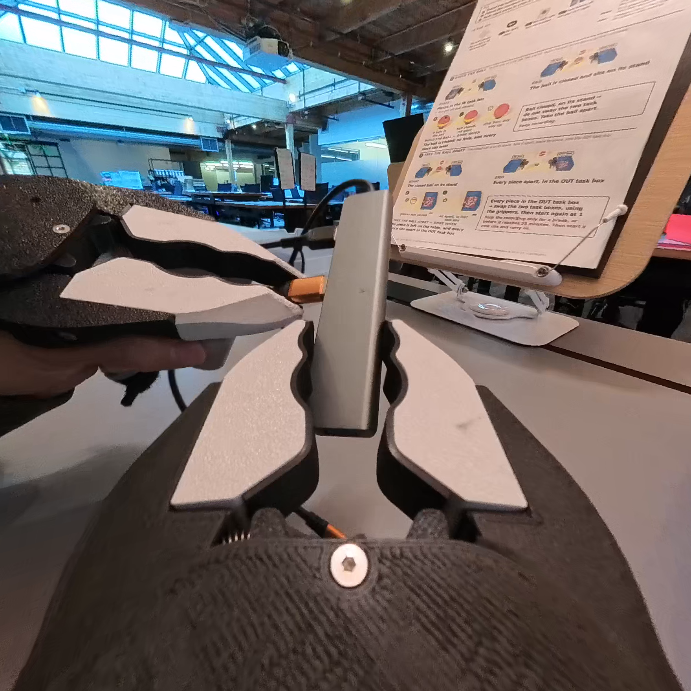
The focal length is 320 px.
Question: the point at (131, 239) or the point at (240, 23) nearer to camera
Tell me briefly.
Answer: Closer: the point at (131, 239)

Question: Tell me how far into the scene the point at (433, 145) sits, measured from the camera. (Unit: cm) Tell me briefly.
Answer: About 47.5 cm.

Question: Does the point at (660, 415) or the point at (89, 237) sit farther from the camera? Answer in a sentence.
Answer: The farther one is the point at (660, 415).

